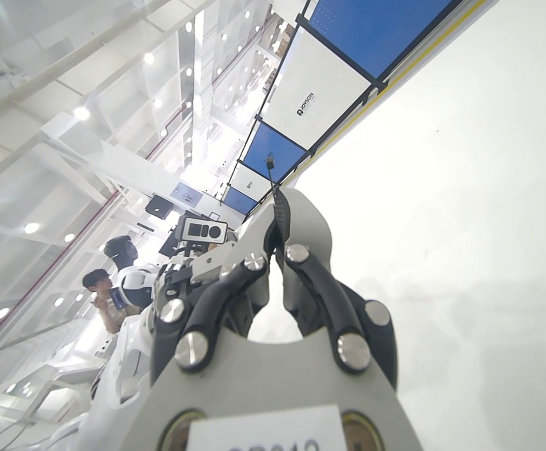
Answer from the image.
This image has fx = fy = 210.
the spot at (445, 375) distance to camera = 5.8 inches
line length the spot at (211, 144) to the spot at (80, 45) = 118.1 inches
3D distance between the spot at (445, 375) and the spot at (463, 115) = 10.8 inches
